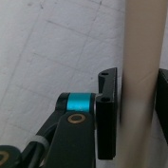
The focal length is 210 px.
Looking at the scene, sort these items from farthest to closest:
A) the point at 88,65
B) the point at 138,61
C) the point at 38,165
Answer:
the point at 88,65, the point at 138,61, the point at 38,165

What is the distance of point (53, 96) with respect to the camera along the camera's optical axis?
11.5cm

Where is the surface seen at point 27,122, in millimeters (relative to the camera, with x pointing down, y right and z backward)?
(21, -29, -117)

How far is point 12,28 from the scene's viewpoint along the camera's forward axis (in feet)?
0.399

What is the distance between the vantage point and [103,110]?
7.3cm

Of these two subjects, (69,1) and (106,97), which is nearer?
(106,97)

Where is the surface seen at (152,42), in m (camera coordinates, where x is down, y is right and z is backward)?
(-0.017, 0.028, -0.082)

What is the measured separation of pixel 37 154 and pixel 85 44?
6.7 centimetres

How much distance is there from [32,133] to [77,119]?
0.054m

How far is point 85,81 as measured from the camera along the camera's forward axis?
0.113 metres

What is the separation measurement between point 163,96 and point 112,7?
61mm

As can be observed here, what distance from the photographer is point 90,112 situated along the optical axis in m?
0.076

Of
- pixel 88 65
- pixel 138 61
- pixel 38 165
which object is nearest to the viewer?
pixel 38 165

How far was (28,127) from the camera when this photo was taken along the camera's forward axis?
0.116 m

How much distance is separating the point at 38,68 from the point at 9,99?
0.073 feet

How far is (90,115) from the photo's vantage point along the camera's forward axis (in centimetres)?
7.1

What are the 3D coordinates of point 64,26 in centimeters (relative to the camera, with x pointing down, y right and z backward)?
(-3.2, -1.1, -11.7)

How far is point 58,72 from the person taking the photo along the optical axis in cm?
11.6

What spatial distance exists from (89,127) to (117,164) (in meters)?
0.036

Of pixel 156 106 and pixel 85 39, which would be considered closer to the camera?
pixel 156 106

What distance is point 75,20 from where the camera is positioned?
0.116m

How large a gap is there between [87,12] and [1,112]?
7.2 cm

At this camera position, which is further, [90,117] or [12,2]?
[12,2]
